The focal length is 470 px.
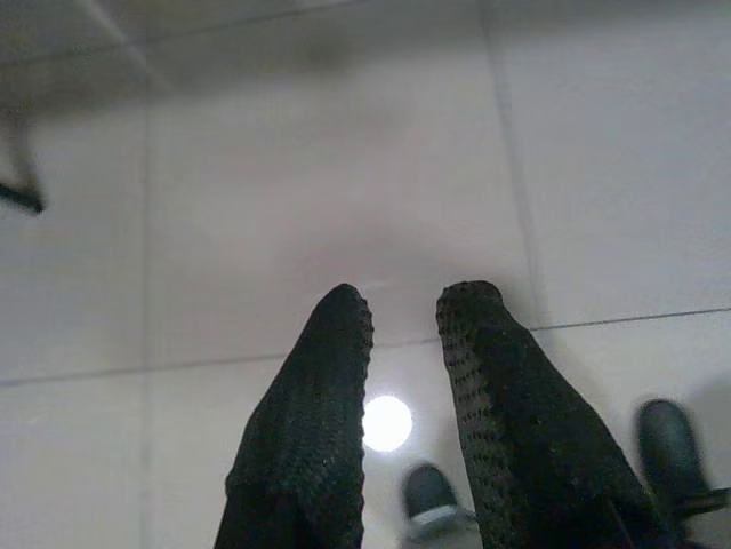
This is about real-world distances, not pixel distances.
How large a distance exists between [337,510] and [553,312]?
60.4cm

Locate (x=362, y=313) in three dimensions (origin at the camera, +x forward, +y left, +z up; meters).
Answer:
(0.081, 0.001, -0.007)

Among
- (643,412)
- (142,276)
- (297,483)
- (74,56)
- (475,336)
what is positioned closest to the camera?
(297,483)

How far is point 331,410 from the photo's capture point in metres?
0.06

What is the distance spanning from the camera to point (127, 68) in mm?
865

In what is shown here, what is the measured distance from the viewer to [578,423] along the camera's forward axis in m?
0.06

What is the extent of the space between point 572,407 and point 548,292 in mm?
596

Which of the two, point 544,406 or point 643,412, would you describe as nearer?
point 544,406

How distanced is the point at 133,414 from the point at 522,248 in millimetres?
600

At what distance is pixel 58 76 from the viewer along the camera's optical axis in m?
0.88

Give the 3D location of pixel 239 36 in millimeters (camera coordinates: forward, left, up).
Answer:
(858, 246, 451)

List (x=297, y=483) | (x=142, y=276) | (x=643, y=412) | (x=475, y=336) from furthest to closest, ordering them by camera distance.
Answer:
1. (x=142, y=276)
2. (x=643, y=412)
3. (x=475, y=336)
4. (x=297, y=483)

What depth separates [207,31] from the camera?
2.833ft

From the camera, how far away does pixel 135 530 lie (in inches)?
24.34

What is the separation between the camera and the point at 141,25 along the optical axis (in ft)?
2.87

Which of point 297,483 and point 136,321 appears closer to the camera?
point 297,483

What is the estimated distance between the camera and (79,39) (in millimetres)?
884

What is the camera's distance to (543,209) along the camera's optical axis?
2.113 ft

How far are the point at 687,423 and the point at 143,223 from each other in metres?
0.83

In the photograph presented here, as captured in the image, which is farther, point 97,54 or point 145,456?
point 97,54

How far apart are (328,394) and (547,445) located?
0.097 feet

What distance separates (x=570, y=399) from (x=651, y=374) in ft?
2.04

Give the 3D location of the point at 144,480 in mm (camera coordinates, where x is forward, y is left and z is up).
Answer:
(632, 312, -283)
